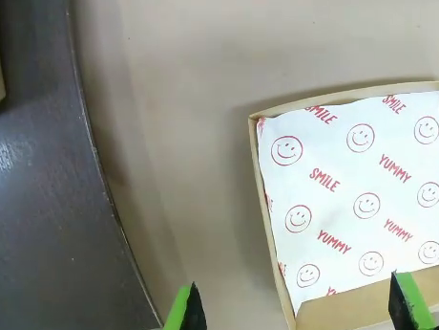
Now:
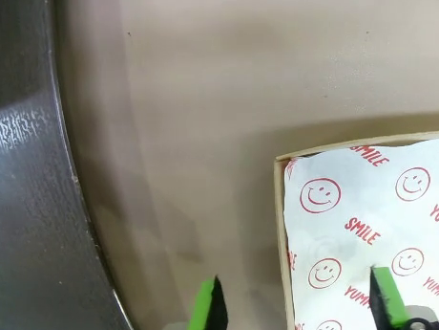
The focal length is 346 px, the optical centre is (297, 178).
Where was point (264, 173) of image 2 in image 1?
[241, 138]
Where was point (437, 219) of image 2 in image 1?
[386, 166]
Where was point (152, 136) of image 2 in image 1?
[151, 116]
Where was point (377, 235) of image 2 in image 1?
[337, 183]
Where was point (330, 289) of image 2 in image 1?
[305, 233]
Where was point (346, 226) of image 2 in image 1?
[311, 175]
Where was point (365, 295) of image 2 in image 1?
[335, 238]
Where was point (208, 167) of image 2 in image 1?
[197, 137]
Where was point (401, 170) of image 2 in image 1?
[349, 127]
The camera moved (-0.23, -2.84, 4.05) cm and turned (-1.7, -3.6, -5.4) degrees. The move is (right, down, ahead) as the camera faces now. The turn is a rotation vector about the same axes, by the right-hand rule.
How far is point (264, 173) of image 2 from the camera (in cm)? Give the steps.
Match in image 1: (241, 138)
Lens distortion: small
Without the rotation = (241, 138) rotated by (1.7, 3.6, 5.4) degrees = (267, 124)
Shift in y = 124 - 173 = -49 px
Pixels from centre = 124 - 178 = -54 px
Depth = (focal length * move down - pixels from centre * move ahead) / shift = (346 * (-2.84) - (-54) * 4.05) / (-49) = (-982.64 - (-218.7)) / (-49) = -763.94 / (-49) = 15.6 cm
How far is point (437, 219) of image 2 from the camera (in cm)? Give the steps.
Match in image 1: (386, 166)
Lens distortion: too large to triangulate
Depth: about 16.6 cm
